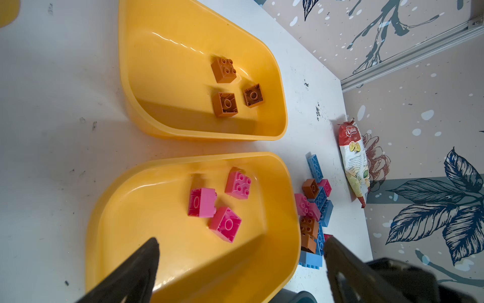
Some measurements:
Would moving the gripper rightward in the image take it from the studded pink cube @ <237, 187> toward the blue lego @ <315, 167>?
[A] no [B] yes
-> B
In a coordinate system for this image where y increases upward, would the small brown lego @ <222, 67> get a lower y value than the pink lego @ <202, 208>?
[A] yes [B] no
-> B
Which of the two gets the smaller horizontal pixel coordinate, the pink lego @ <202, 208> or the blue lego @ <315, 167>?
[A] the pink lego [B] the blue lego
-> A
If a grayscale depth render shows close things white and distant things black, which would be whiter, the small brown lego @ <222, 67> or the blue lego @ <315, 167>?
[A] the blue lego [B] the small brown lego
-> B
If a ripple spread out evenly in all directions from the camera, which object would it pass second, the studded pink cube @ <237, 187> or the blue lego @ <315, 167>?
[A] the blue lego [B] the studded pink cube
-> A
